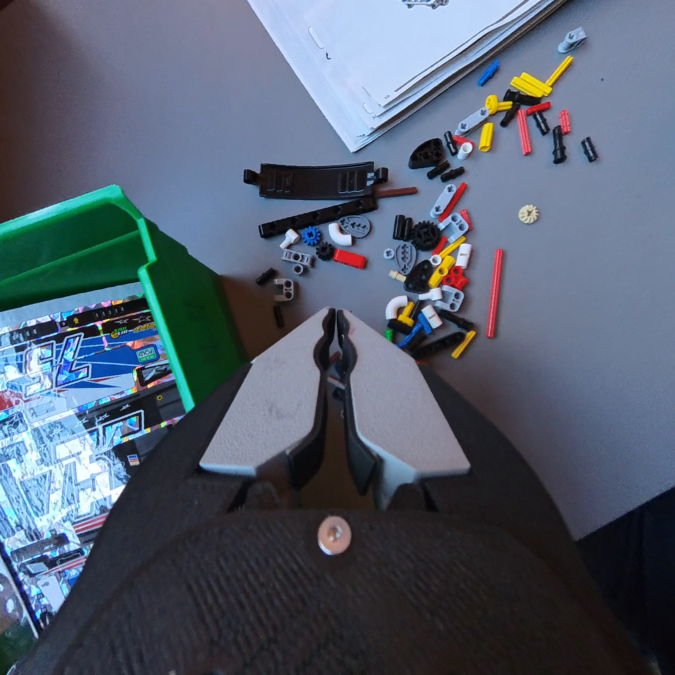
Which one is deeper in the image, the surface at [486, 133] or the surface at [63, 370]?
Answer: the surface at [486, 133]
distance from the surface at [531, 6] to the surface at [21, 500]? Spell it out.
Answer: four hundred thirty-four millimetres
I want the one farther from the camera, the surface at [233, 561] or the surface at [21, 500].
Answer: the surface at [21, 500]
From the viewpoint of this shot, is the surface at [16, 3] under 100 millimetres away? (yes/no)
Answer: no
